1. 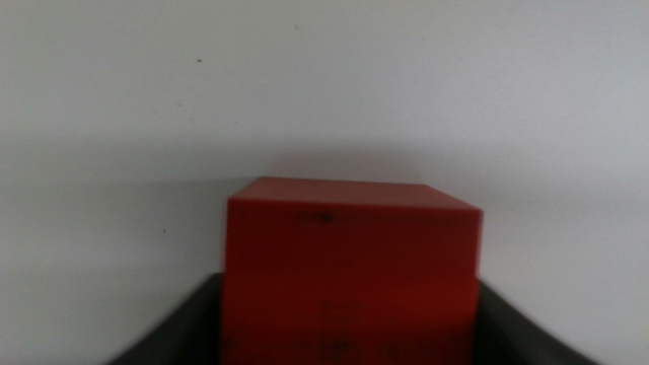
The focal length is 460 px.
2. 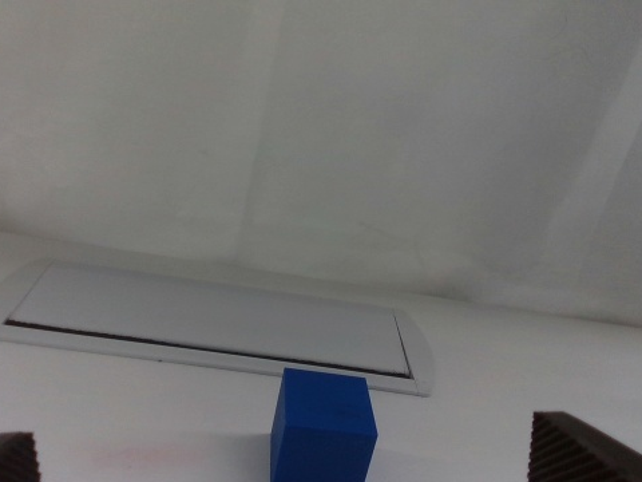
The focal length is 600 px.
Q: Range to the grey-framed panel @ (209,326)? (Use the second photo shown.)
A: 18 inches.
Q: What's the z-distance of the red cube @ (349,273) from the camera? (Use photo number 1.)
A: 4 inches.
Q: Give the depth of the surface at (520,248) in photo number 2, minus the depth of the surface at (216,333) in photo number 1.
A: 19 inches.
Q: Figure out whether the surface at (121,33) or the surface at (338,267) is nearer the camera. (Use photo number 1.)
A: The surface at (338,267).
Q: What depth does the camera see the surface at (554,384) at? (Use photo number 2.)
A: 19 inches.
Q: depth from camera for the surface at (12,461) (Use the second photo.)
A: 4 inches.
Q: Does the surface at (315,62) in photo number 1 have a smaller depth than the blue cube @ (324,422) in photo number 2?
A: Yes.
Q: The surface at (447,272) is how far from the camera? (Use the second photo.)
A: 23 inches.
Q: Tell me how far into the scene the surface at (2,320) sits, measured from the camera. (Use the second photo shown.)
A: 16 inches.
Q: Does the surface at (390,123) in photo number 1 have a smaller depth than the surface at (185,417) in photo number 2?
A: Yes.
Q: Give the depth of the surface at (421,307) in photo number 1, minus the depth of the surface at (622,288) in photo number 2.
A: -20 inches.
